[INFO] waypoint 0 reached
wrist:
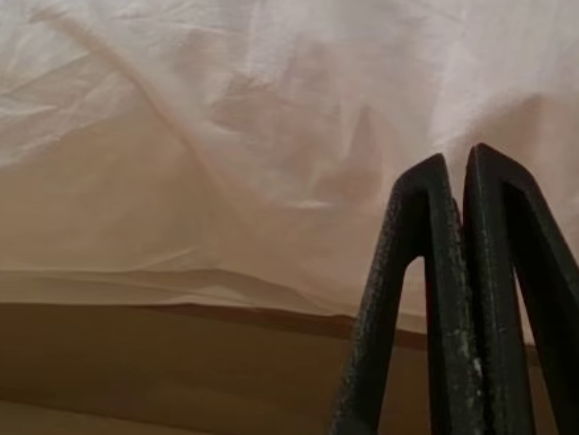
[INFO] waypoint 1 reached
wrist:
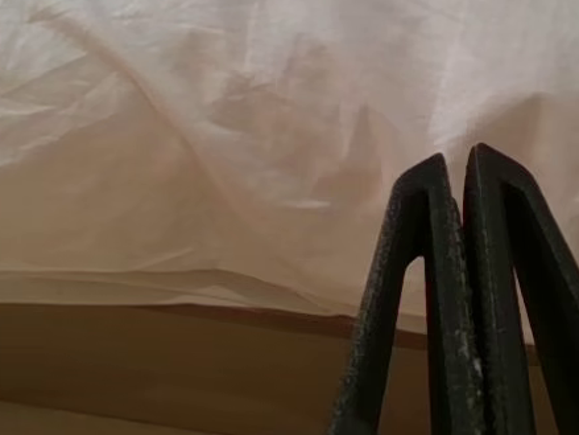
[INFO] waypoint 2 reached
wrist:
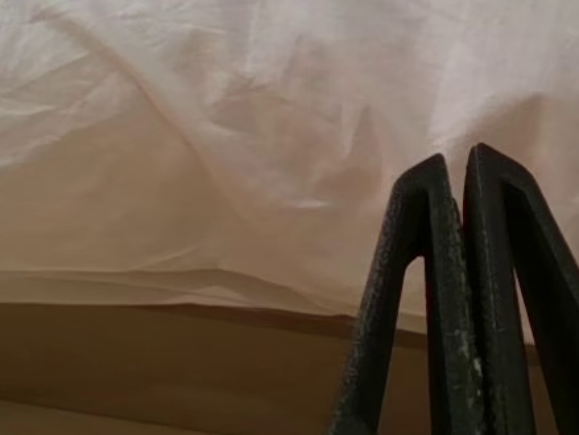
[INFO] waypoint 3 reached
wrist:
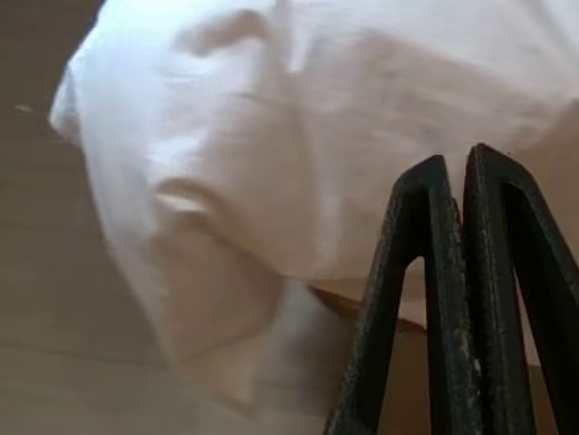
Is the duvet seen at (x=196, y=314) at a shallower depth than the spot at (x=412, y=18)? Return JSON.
{"result": false}
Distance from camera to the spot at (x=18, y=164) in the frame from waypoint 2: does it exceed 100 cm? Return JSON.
{"result": false}
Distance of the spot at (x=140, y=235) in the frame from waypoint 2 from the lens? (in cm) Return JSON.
{"result_cm": 57.9}
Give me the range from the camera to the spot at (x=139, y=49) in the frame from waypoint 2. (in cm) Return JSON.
{"result_cm": 51.9}
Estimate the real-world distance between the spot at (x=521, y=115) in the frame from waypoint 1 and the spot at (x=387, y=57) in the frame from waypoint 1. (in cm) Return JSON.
{"result_cm": 8.6}
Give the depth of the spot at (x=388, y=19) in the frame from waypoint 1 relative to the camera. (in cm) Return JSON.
{"result_cm": 51.4}
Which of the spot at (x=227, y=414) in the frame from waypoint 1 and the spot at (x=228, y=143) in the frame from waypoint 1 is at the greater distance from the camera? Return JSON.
{"result": "spot at (x=227, y=414) in the frame from waypoint 1"}
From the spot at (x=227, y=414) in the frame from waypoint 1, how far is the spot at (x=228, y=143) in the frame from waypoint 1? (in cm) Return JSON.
{"result_cm": 48.4}
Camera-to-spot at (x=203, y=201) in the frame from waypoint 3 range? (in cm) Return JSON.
{"result_cm": 57.9}
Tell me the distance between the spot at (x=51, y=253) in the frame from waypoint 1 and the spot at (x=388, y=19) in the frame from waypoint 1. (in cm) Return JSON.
{"result_cm": 26.7}
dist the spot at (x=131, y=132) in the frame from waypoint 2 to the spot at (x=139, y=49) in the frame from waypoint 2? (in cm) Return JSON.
{"result_cm": 4.9}
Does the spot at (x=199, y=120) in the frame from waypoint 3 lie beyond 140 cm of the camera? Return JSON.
{"result": false}
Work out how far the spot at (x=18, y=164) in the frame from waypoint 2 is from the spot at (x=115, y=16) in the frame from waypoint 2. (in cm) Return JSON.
{"result_cm": 10.8}
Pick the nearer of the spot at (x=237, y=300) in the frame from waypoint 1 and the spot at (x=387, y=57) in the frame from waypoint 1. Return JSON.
{"result": "spot at (x=387, y=57) in the frame from waypoint 1"}
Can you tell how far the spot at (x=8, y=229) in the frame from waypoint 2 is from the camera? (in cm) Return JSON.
{"result_cm": 57.4}
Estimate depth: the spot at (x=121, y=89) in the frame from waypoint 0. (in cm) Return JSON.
{"result_cm": 52.3}
